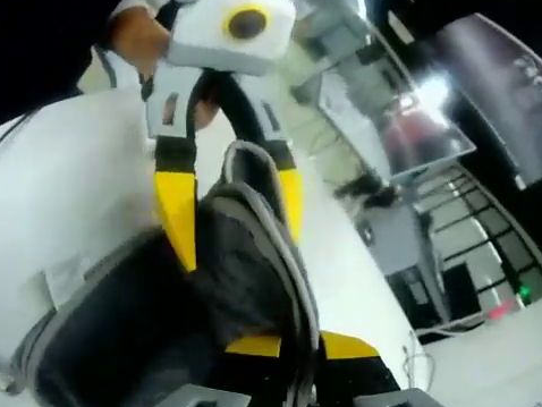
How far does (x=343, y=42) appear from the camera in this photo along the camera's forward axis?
364.8 cm

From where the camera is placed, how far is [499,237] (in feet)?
8.40

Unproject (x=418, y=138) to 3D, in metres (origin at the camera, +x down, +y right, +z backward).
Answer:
(-0.181, 0.388, -0.539)

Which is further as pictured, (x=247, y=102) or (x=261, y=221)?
(x=247, y=102)

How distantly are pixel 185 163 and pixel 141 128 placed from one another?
0.624ft

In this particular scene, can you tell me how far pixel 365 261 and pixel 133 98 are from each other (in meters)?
0.62

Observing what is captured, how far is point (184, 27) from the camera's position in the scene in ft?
0.35

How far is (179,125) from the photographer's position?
12.7cm

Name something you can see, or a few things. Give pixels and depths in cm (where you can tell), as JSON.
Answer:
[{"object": "towel", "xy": [133, 324], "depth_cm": 14.0}, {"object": "table", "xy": [8, 222]}]

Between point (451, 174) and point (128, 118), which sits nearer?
point (128, 118)

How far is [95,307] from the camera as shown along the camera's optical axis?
0.13 metres

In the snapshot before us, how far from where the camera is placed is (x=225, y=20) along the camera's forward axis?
110 millimetres

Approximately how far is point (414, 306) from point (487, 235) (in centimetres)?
239.3

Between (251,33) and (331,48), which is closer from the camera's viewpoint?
(251,33)

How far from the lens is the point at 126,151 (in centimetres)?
22.9

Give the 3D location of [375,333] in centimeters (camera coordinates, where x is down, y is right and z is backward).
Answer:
(29.6, 23.5, -45.3)

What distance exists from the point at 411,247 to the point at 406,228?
29.2 cm

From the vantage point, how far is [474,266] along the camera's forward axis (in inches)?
102.14
